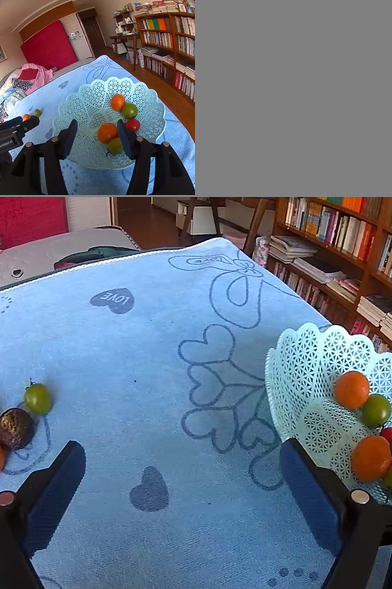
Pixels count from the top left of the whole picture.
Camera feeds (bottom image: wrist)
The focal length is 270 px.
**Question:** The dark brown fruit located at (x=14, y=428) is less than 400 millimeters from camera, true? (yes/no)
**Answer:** Yes.

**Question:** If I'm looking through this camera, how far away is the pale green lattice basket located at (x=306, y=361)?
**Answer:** 260 millimeters.

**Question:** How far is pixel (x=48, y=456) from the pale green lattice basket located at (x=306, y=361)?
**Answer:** 266 millimeters.

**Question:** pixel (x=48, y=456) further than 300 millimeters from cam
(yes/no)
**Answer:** No.

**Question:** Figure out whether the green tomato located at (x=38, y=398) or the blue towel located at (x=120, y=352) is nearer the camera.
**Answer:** The green tomato.

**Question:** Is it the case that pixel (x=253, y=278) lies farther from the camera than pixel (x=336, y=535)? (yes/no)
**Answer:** Yes.

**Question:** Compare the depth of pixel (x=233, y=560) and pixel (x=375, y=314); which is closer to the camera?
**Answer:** Pixel (x=233, y=560).

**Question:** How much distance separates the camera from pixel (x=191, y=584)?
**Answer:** 155 millimeters.

